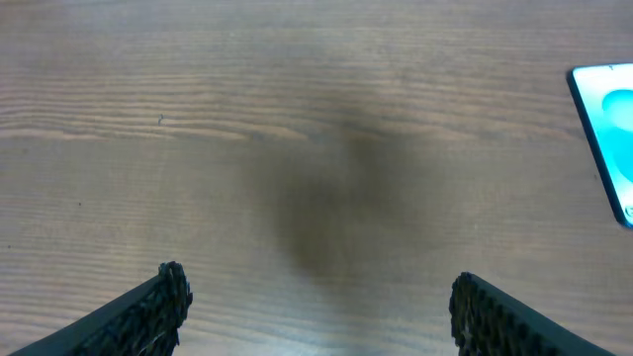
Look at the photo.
L/R of the phone located at column 600, row 83 w.r.t. gripper = right
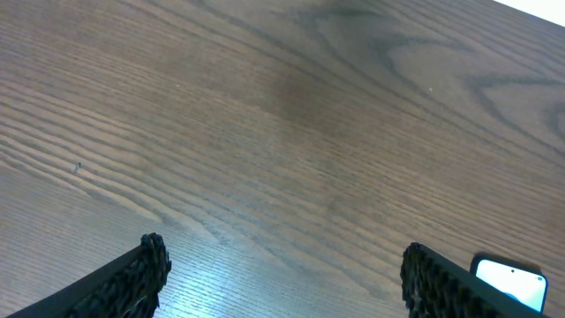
L/R of the phone located at column 515, row 277 w.r.t. gripper = right
